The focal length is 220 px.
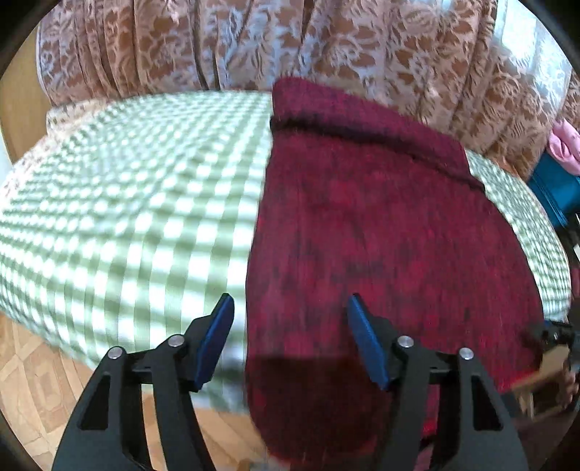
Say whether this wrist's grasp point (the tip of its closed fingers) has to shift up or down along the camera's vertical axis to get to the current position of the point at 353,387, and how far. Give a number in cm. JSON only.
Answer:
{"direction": "down", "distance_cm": 4.6}

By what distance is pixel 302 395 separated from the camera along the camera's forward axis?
0.099 meters

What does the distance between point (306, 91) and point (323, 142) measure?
0.127 meters

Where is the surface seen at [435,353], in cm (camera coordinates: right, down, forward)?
(5.6, 4.2, 6.5)

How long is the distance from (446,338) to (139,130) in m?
0.498

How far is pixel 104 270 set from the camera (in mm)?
124

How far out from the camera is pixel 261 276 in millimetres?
132

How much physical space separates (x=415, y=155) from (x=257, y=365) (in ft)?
1.153

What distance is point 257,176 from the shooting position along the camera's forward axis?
0.214 metres

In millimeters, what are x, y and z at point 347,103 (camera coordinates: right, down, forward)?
(94, -226, 304)

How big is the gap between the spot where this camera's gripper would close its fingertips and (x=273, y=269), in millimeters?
22

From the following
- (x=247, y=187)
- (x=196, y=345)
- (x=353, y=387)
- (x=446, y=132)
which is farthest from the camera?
(x=446, y=132)

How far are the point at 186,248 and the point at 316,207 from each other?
10.2cm

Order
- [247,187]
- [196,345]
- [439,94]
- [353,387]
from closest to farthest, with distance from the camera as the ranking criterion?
[196,345]
[353,387]
[247,187]
[439,94]

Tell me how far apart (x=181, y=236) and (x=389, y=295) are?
0.505 ft

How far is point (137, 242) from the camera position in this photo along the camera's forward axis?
0.142 meters

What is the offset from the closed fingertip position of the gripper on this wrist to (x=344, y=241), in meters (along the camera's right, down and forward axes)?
(0.039, -0.036, 0.023)

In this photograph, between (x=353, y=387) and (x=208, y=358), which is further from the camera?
(x=353, y=387)

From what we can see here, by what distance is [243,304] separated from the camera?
0.435 feet

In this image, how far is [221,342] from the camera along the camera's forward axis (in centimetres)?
9.1

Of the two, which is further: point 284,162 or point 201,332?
point 284,162

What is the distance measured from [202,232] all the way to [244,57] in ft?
1.620

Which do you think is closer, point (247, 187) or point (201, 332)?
point (201, 332)

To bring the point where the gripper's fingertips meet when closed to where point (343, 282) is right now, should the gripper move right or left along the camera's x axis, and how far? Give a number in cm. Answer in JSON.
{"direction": "right", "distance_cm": 3.4}

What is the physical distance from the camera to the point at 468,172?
0.308m

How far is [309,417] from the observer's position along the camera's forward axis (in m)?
0.093

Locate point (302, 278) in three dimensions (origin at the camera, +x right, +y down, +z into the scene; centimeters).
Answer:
(0.8, 2.1, 13.3)
